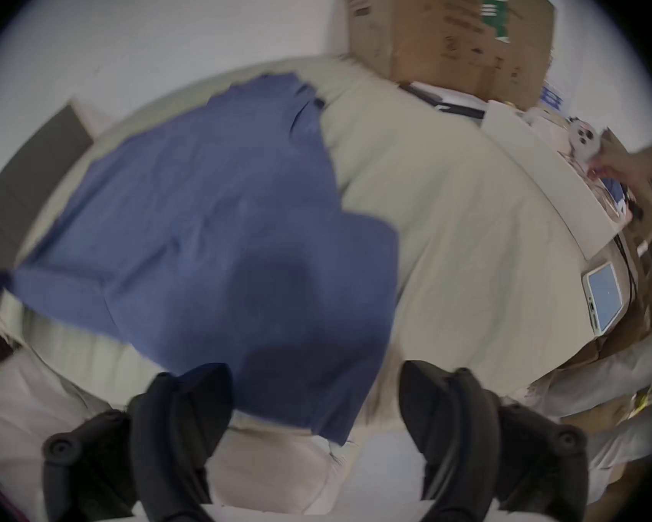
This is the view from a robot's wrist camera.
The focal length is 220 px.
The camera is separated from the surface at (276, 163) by 20 centimetres.
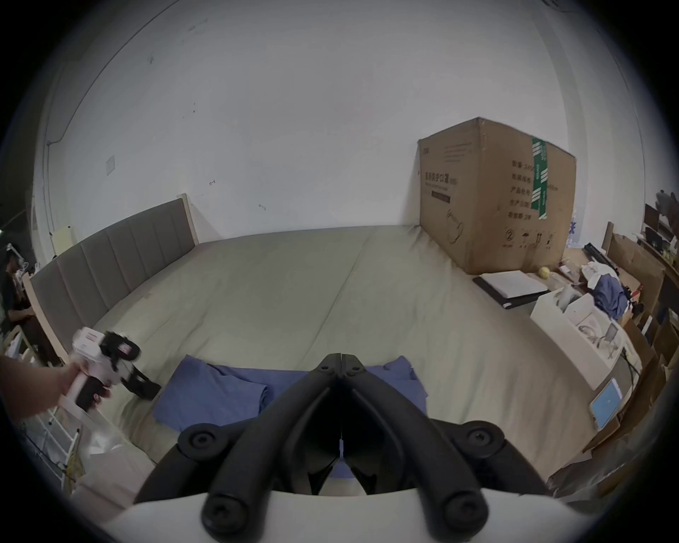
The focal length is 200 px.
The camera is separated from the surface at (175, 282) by 68 centimetres.
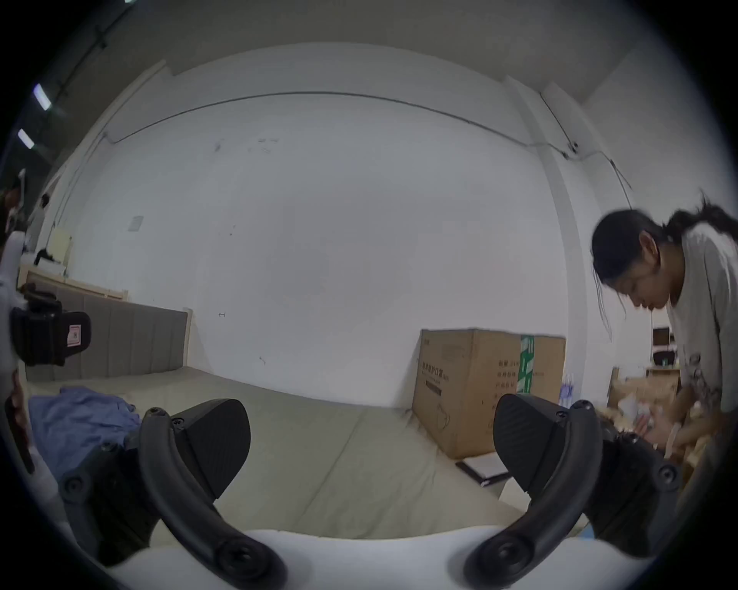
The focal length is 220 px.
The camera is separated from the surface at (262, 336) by 120 centimetres.
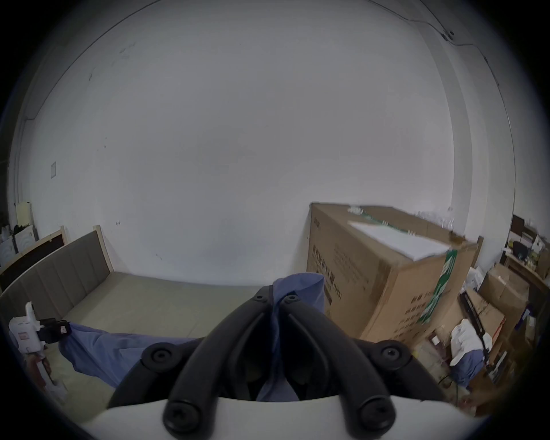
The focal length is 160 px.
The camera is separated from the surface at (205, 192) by 78 centimetres.
